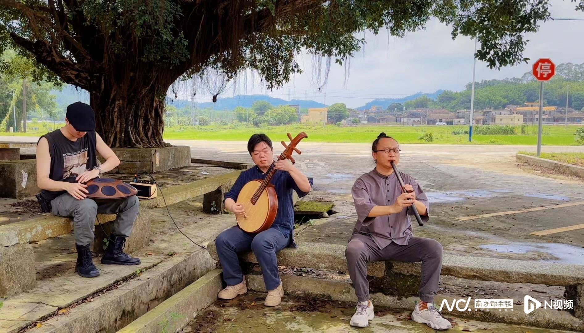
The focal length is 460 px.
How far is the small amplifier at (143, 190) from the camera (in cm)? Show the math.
Endpoints: (129, 184), (157, 185)
True span ≈ 28.0 cm
Apparent span = √((157 − 129)² + (185 − 184)²) = 28 px
Distance = focal length × true span ÷ apparent span = 460 × 28.0 ÷ 28 = 460.0 cm
